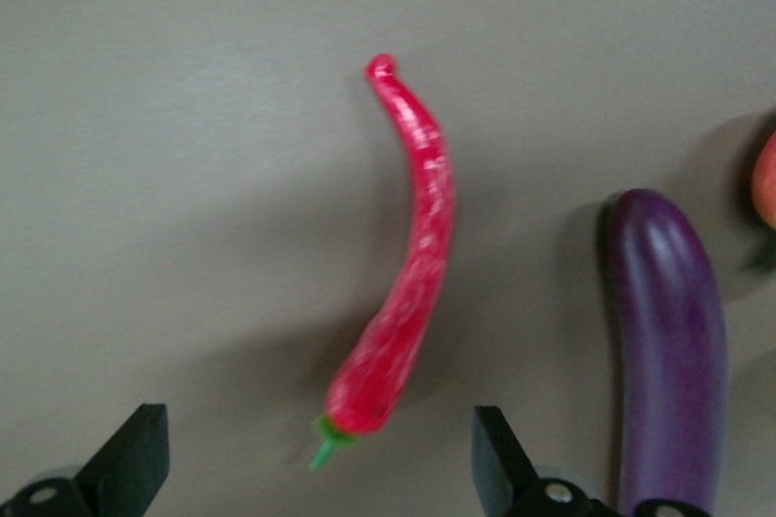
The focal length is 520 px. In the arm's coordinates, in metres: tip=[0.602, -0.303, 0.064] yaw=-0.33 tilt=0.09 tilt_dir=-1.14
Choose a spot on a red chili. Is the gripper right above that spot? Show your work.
Red chili: at (369, 383)
Spot straight below the gripper: (321, 336)
Error right in the picture ≈ 0.019 m
Error up in the picture ≈ -0.009 m
Picture right, in the arm's axes = (cos(yaw), sin(yaw)) = (cos(-0.33), sin(-0.33)) = (0.946, -0.324)
Picture up, in the arm's axes = (-sin(yaw), cos(yaw)) = (0.324, 0.946)
Move = error right · picture right + error up · picture up = 0.019 · (0.946, -0.324) + (-0.009) · (0.324, 0.946) = (0.015, -0.015) m
Goal = tip + move = (0.602, -0.303) + (0.015, -0.015) = (0.617, -0.318) m
Distance to move = √(0.015² + (-0.015)²) = 0.021 m
Lined up (within 0.02 m)? 0.021 ≥ 0.02, so no
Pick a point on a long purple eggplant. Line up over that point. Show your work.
Long purple eggplant: at (664, 286)
Spot straight below the gripper: (321, 336)
Error right in the picture ≈ 0.142 m
Error up in the picture ≈ 0.026 m
Picture right, in the arm's axes = (cos(yaw), sin(yaw)) = (cos(-0.33), sin(-0.33)) = (0.946, -0.324)
Picture up, in the arm's axes = (-sin(yaw), cos(yaw)) = (0.324, 0.946)
Move = error right · picture right + error up · picture up = 0.142 · (0.946, -0.324) + 0.026 · (0.324, 0.946) = (0.143, -0.021) m
Goal = tip + move = (0.602, -0.303) + (0.143, -0.021) = (0.745, -0.324) m
Distance to move = √(0.143² + (-0.021)²) = 0.145 m
Already lined up (within 0.02 m)? 0.145 ≥ 0.02, so no
